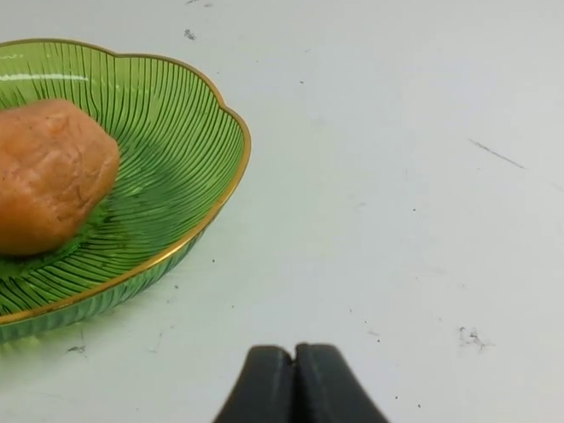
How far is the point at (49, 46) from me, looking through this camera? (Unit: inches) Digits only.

18.2

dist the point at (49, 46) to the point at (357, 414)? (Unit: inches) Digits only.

16.4

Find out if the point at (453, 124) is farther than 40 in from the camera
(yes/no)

No

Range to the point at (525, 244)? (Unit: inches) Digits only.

15.1

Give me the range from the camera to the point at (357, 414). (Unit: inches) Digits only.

3.7

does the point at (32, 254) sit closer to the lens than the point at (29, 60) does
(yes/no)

Yes

